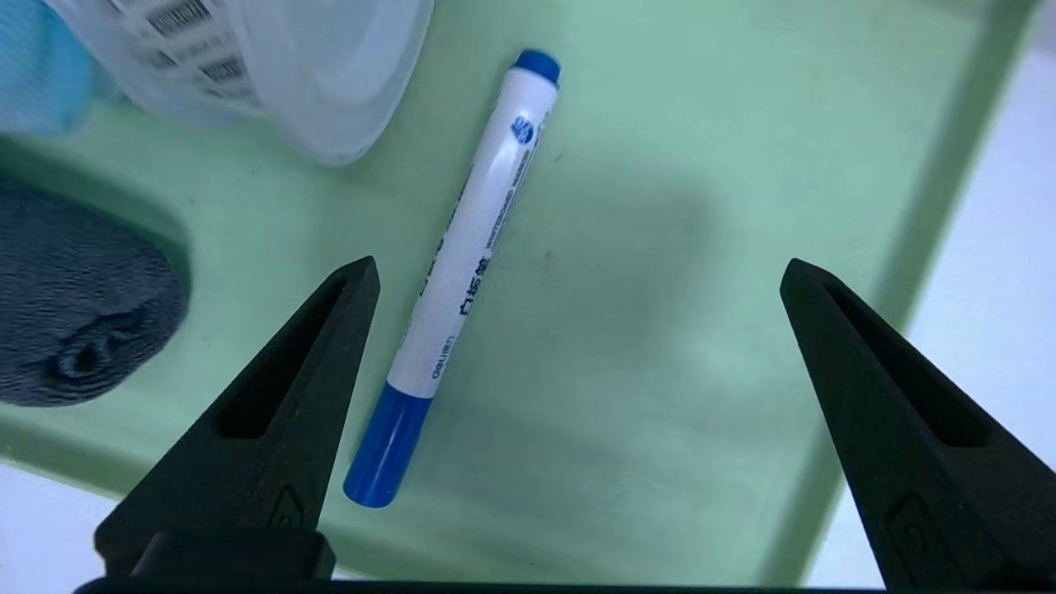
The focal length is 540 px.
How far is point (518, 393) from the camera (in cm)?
18.1
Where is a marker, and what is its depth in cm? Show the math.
Position in the image: (463, 264)
Edge pixels: (365, 506), (544, 53)
Size in the image = √((544 - 365)² + (506 - 53)²) = 487 px
Actual size ≈ 14.6 cm
Distance from the camera = focal length × actual size / size in the image = 540 × 14.6 / 487 = 16.2 cm
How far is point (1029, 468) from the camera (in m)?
0.07
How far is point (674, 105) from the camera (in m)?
0.17
